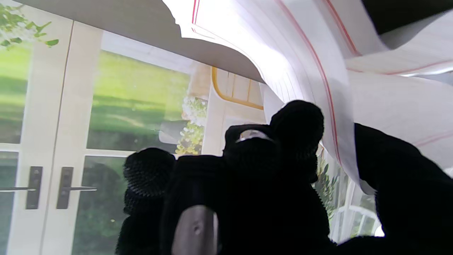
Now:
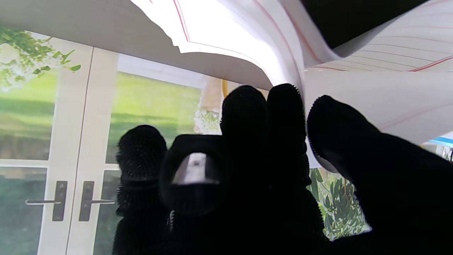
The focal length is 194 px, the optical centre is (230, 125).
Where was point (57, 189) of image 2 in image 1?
[31, 175]
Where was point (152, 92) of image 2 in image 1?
[138, 75]
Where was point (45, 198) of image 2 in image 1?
[17, 185]
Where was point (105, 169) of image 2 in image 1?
[86, 154]
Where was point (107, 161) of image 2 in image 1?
[88, 146]
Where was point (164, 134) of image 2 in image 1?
[150, 120]
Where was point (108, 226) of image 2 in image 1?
[89, 213]
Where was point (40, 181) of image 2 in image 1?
[11, 166]
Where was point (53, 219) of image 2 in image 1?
[27, 207]
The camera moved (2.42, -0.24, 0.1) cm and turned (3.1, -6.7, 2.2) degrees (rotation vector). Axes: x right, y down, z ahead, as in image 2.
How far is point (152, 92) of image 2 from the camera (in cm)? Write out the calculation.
In image 1: (138, 75)
Lens distortion: small
With the camera's turn undone = (138, 75) rotated by (-3.1, 6.7, -2.2) degrees = (164, 91)
Shift in x = 164 - 152 = 12 px
Pixels from centre = 164 - 230 = -66 px
Depth = (focal length * move right - pixels from centre * move ahead) / shift = (194 * 2.42 - (-66) * 0.1) / 12 = (469.48 - (-6.6)) / 12 = 476.08 / 12 = 39.7 cm
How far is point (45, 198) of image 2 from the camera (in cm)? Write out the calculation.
In image 1: (17, 185)
Lens distortion: too large to triangulate
Depth ≈ 33.4 cm
